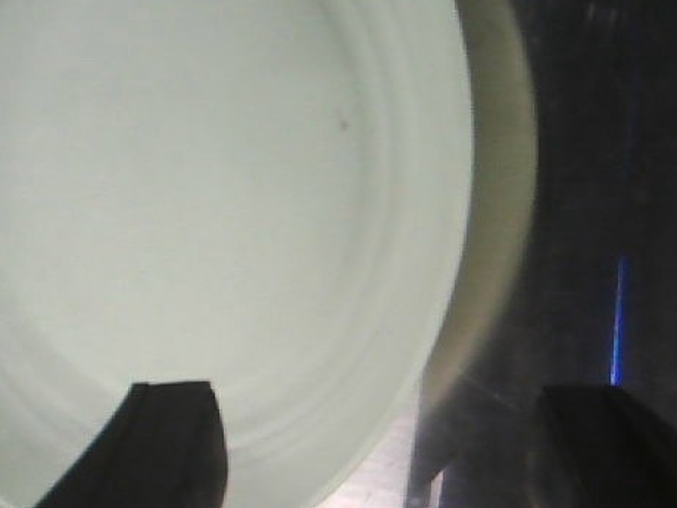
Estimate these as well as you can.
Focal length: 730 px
The point at (x=245, y=430) appears at a camera distance of 8.4 inches.
Ranking the point at (x=75, y=199) and the point at (x=529, y=287) by depth, the farther comes out as the point at (x=75, y=199).
Judging by eye, the point at (x=426, y=195) is 6.9 inches from the camera.
The estimated depth of the point at (x=184, y=399) from the camera is 4.0 inches.
The point at (x=245, y=430) and the point at (x=627, y=109) sit about 5.3 inches from each other.
The point at (x=75, y=199) and the point at (x=184, y=399) sit about 6.2 inches from each other.
Seen from the camera, the point at (x=627, y=109) lies at a depth of 6.7 inches.
The z-distance from the camera to the point at (x=582, y=485) is 3.3 inches.
